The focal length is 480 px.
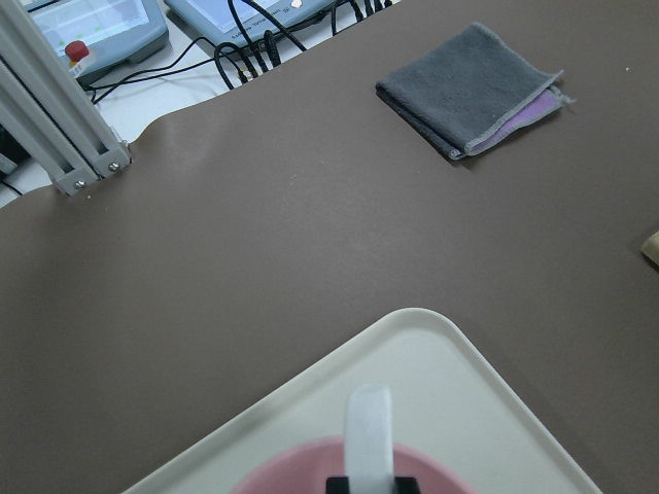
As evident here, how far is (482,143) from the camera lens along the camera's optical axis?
398 mm

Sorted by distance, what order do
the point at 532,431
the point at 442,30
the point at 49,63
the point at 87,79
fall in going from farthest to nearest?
1. the point at 87,79
2. the point at 442,30
3. the point at 49,63
4. the point at 532,431

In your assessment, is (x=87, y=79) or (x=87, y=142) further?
(x=87, y=79)

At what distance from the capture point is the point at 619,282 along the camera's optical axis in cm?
33.0

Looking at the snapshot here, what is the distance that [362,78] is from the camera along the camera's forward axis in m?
0.470

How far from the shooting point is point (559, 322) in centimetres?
32.1

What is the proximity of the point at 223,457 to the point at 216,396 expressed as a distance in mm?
40

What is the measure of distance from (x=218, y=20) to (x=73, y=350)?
0.516 meters

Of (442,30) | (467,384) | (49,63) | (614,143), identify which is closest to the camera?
(467,384)

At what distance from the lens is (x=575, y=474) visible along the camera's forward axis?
0.269 metres

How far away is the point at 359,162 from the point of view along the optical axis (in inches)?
16.36

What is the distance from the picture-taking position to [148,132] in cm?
46.2

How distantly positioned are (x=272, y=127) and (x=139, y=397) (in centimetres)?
26.1

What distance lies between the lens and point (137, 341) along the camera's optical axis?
35.4 cm

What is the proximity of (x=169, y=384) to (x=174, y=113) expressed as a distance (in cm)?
26.8

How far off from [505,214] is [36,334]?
0.375 metres

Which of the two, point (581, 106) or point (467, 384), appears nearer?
point (467, 384)

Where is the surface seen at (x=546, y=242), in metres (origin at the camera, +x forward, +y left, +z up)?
(0.354, -0.160, 0.002)

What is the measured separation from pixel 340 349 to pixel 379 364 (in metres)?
0.028

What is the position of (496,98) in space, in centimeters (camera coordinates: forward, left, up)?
(42.1, -14.7, 13.0)

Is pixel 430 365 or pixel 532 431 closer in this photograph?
pixel 532 431

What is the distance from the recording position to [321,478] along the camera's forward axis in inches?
8.90

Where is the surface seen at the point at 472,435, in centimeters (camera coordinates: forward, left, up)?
(29.1, -8.6, -11.6)
